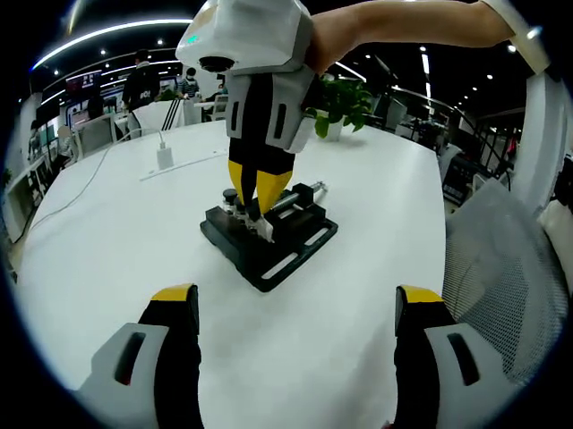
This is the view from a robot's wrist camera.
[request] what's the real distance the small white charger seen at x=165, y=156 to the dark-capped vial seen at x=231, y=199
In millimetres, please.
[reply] 316 mm
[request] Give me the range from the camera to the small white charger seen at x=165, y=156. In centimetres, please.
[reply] 37.1 cm
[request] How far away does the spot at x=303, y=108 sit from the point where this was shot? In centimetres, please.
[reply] 11.9 cm
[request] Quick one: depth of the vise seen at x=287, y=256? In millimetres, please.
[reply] 223 mm
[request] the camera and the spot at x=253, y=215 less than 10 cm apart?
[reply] no
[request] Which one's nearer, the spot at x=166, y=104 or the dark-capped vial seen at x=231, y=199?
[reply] the dark-capped vial seen at x=231, y=199
